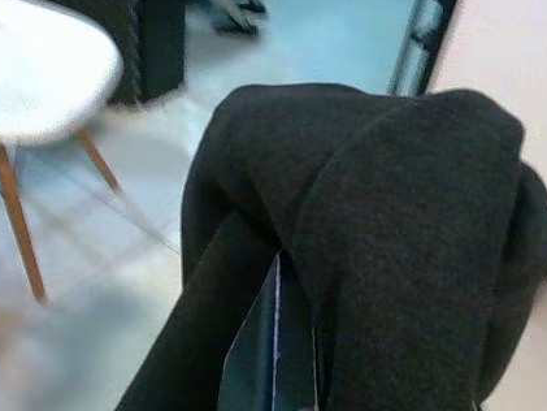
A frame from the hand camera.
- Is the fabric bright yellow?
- No
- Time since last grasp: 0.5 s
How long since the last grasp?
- The last grasp was 0.5 s ago.
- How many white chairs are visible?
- One
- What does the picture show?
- A dark piece of fabric is held up in front of the camera, with a white seat on wooden legs standing on a pale floor at the left.
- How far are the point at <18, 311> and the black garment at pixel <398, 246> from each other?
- That's roughly 1018 mm.
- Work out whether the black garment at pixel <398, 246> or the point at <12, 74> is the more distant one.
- the point at <12, 74>
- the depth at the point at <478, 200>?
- The camera is 71 mm from the point at <478, 200>.
